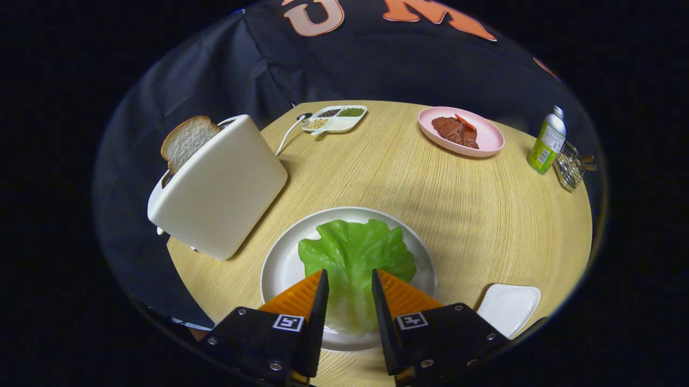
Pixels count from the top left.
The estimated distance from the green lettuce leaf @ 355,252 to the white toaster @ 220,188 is 20 cm.
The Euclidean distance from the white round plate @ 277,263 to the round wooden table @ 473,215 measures 28 cm.
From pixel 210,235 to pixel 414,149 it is 38 cm.
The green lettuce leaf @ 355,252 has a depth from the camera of 18 cm.
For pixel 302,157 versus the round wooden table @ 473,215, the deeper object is pixel 302,157.
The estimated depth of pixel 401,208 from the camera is 24 cm.
